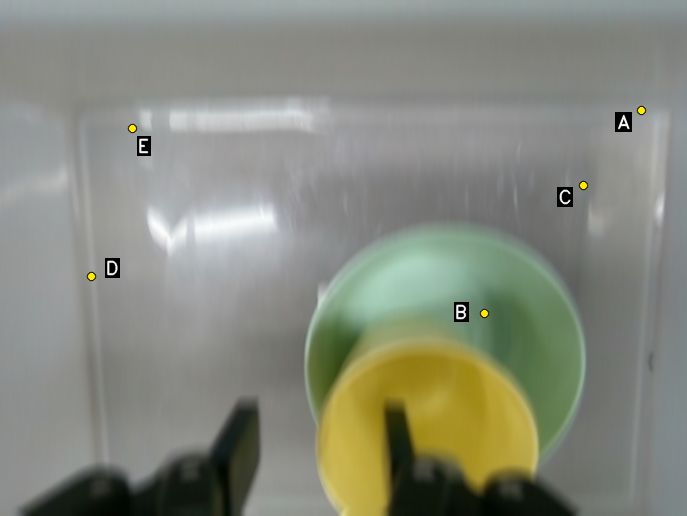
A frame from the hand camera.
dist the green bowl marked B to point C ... 0.081 metres
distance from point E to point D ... 0.078 metres
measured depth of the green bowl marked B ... 0.247 metres
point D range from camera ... 0.249 metres
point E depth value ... 0.241 metres
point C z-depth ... 0.241 metres
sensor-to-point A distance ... 0.236 metres
